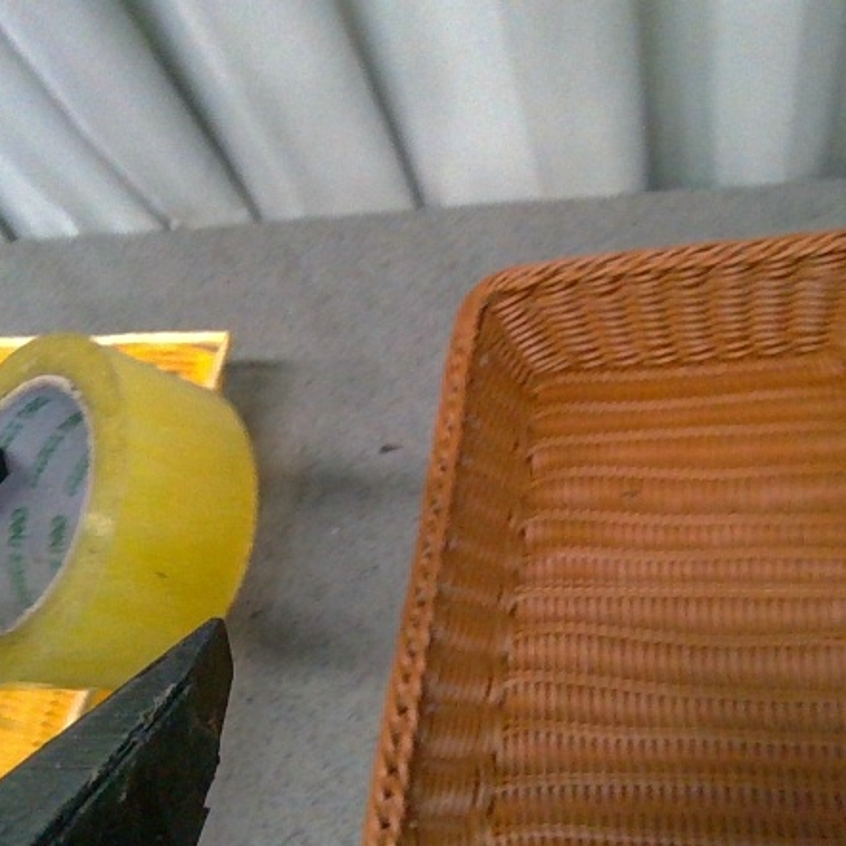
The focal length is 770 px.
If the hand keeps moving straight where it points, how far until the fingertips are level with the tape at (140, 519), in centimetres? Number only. 10.5
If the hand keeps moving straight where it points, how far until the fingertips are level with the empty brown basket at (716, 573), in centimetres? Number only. 21.3
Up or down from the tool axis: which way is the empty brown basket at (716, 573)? down
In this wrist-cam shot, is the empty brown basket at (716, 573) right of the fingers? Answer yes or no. Yes.
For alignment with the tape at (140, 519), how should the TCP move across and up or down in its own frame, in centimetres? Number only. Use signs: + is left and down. +10.1, +5.2
